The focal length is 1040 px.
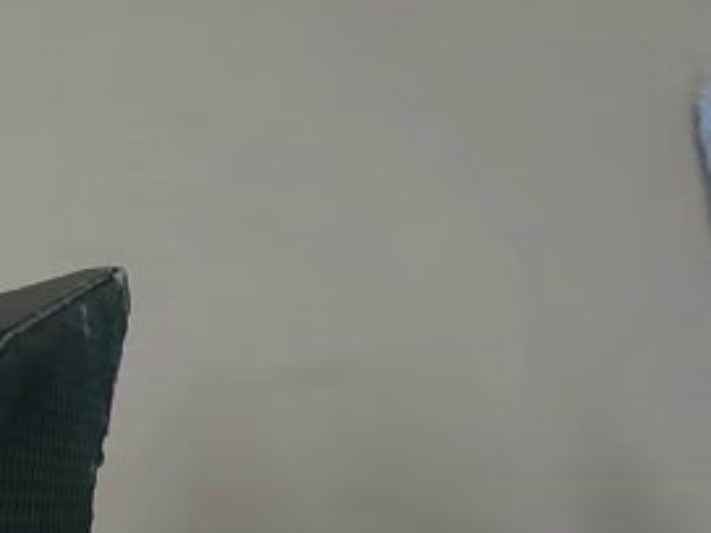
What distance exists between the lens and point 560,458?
20.4cm

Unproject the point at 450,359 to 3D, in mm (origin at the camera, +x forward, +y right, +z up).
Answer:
(218, 20, -19)

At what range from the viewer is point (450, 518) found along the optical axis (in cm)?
18.6

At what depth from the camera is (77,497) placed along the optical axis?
0.290 ft

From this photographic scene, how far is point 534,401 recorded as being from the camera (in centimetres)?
21.4

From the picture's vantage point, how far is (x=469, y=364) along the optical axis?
218 millimetres

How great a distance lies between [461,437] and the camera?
0.202m

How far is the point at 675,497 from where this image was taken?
201mm

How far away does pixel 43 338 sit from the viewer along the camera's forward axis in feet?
0.270

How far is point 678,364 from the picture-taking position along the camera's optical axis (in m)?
0.230
